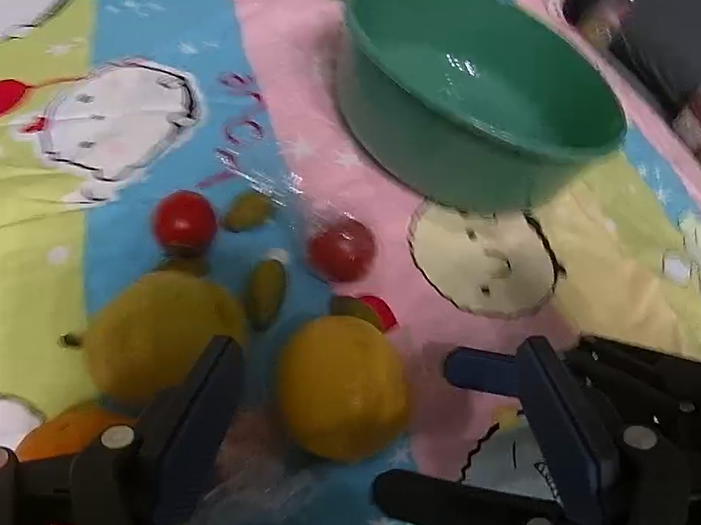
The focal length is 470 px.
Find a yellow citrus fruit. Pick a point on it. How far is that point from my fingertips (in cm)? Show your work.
Where the fingertips would meet: pixel (387, 344), depth: about 13.1 cm
Yellow citrus fruit: pixel (340, 386), depth: about 15.0 cm
Forward = object depth - fingertip depth = 15.0 - 13.1 = 1.9 cm
Right of the fingertips: about -1.5 cm
Down from the fingertips: about 2.0 cm
Straight-line distance = sqrt(forward^2 + right^2 + down^2) = sqrt(1.9^2 + (-1.5)^2 + 2.0^2) = 3.1 cm
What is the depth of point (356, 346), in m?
0.161
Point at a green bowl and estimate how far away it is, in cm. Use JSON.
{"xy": [476, 128], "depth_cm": 22.0}
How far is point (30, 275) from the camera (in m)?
0.167
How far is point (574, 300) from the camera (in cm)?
26.9
